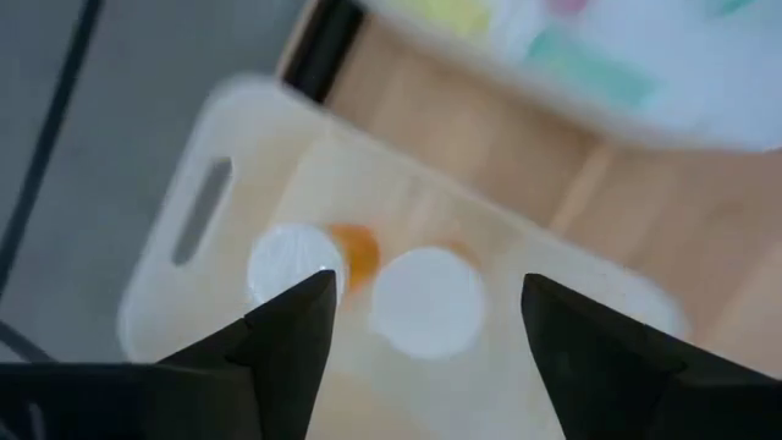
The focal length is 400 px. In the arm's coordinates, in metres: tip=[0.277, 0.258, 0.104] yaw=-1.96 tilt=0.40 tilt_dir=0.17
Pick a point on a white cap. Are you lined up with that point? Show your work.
White cap: at (428, 295)
Going straight down, the gripper lands at: (441, 280)
Error right in the picture: about -0.004 m
Error up in the picture: about -0.006 m
Picture right, in the arm's axes = (cos(yaw), sin(yaw)) = (cos(-1.96), sin(-1.96)) = (-0.379, -0.925)
Picture up, in the arm's axes = (-sin(yaw), cos(yaw)) = (0.925, -0.379)
Move = error right * picture right + error up * picture up = -0.004 * (-0.379, -0.925) + (-0.006) * (0.925, -0.379) = (-0.004, 0.006) m
Goal = tip + move = (0.277, 0.258) + (-0.004, 0.006) = (0.273, 0.264) m
Length of the move = sqrt((-0.004)^2 + 0.006^2) = 0.007 m
Lined up (within 0.02 m)? 0.007 < 0.02, so yes
